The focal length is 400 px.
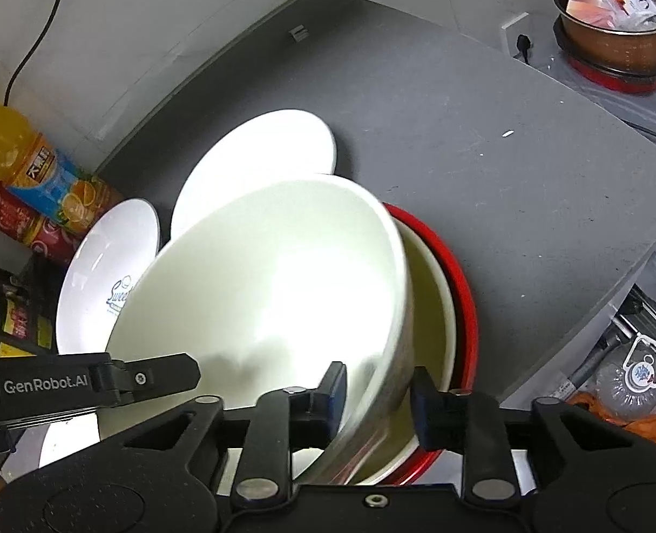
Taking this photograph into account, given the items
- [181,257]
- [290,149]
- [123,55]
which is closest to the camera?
[181,257]

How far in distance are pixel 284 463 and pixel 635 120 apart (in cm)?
63.3

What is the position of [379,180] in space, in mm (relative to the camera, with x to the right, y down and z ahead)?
(38, -64, 297)

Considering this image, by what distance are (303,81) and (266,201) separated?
29.1 centimetres

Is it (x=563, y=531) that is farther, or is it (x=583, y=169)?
(x=583, y=169)

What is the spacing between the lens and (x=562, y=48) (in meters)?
0.50

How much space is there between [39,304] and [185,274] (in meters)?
0.37

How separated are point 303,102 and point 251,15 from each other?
6.72 inches

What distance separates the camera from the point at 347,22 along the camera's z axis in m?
0.43

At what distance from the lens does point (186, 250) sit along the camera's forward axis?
0.18m

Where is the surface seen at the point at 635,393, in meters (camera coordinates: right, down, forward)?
(0.522, 0.220, 0.523)

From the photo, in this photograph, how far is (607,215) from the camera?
20.6 cm

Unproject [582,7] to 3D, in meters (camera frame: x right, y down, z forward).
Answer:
(0.367, -0.398, 0.426)

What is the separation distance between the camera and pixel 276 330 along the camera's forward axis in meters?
0.19

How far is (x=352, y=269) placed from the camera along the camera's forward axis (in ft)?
0.53

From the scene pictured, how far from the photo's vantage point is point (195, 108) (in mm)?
471

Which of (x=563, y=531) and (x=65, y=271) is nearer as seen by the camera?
(x=563, y=531)

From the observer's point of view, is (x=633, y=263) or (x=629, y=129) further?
(x=629, y=129)

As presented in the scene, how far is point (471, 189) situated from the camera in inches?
10.18

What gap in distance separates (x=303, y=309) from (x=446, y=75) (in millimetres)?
257

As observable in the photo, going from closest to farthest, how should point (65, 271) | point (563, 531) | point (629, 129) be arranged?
point (563, 531)
point (629, 129)
point (65, 271)

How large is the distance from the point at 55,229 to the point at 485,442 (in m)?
0.53

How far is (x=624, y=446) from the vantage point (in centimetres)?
5.7
